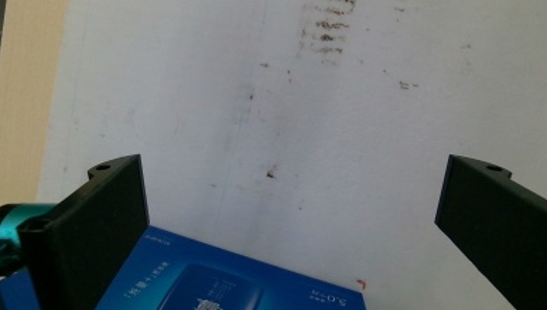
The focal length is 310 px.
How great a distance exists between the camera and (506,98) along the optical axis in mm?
265

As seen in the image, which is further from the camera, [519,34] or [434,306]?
[434,306]

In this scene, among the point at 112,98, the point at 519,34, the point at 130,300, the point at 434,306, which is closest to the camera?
the point at 130,300

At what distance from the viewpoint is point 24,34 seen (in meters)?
0.33

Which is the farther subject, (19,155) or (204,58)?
(19,155)

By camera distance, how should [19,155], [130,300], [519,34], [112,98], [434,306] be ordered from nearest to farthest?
[130,300]
[519,34]
[434,306]
[112,98]
[19,155]

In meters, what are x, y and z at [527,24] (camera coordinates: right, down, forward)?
(0.209, -0.107, 0.259)

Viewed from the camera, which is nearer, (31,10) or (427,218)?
(427,218)

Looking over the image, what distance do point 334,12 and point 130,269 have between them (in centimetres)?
27.2

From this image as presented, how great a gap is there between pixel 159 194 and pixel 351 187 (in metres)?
0.19

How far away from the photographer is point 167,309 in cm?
19.6

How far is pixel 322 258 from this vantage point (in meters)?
0.29

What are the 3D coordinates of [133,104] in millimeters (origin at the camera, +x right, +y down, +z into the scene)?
(-141, -51, 305)

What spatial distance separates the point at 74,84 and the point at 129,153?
0.09 meters

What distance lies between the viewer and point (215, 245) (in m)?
0.31

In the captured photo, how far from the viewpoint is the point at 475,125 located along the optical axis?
27.0 centimetres

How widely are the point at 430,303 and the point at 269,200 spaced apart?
0.18m

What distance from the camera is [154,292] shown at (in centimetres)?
20.9

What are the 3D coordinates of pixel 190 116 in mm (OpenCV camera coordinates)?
(-82, -37, 299)

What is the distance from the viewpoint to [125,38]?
30.1 centimetres

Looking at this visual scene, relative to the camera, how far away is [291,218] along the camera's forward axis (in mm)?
295

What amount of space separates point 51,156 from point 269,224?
0.809 ft

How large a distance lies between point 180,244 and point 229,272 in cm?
6.0
